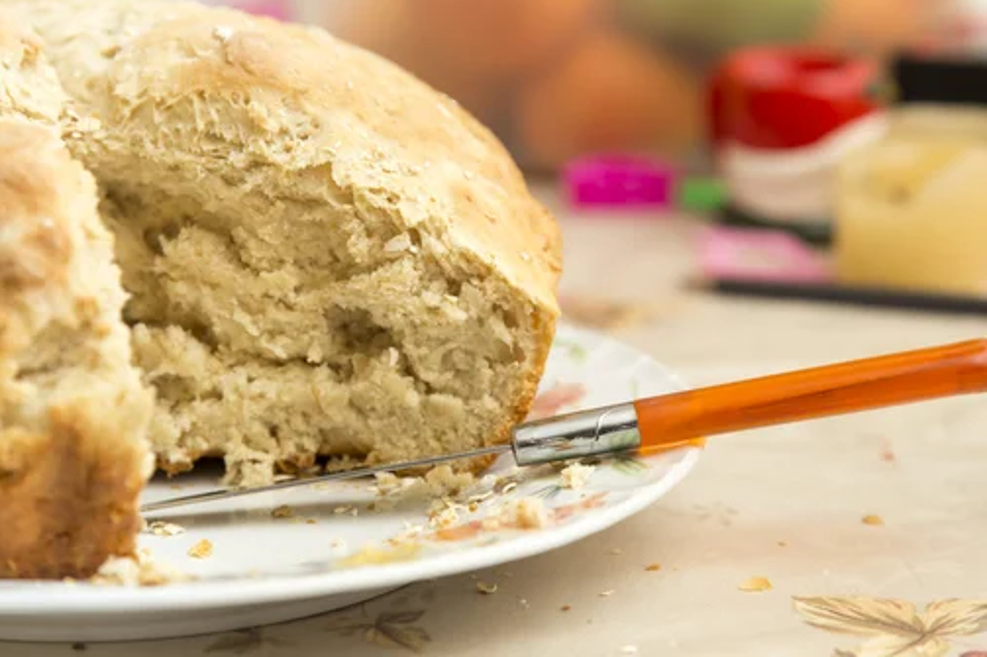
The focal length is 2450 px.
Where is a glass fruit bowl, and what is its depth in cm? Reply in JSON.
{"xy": [607, 24], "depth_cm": 80.9}
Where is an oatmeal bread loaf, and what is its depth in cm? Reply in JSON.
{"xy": [303, 240], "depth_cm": 55.7}
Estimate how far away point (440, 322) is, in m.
0.547
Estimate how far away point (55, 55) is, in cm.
56.3
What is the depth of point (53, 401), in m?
0.492
